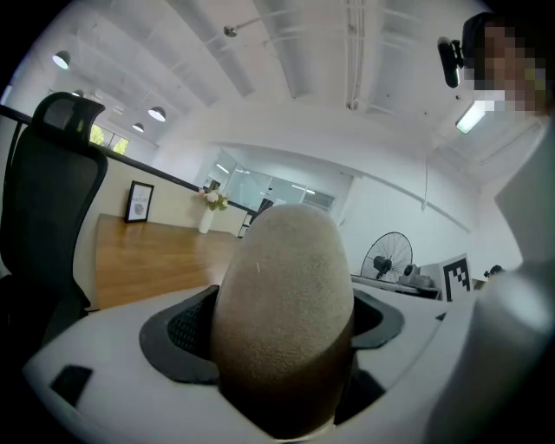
<question>What is the depth value of point (356, 223)?</question>
<answer>approx. 1.64 metres</answer>
<question>What is the depth value of point (179, 117)?</question>
<answer>approx. 3.29 metres</answer>
<question>What is the depth value of point (310, 157)?</question>
<answer>approx. 1.94 metres</answer>
